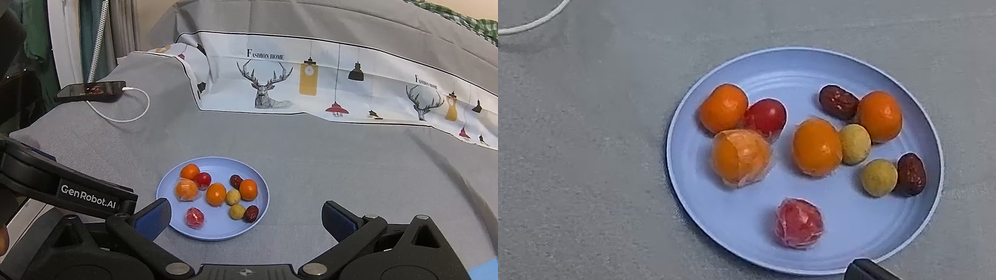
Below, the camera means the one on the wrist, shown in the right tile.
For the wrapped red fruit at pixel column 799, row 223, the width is 0.03 m.
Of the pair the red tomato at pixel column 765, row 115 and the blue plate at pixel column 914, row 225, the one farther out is the red tomato.
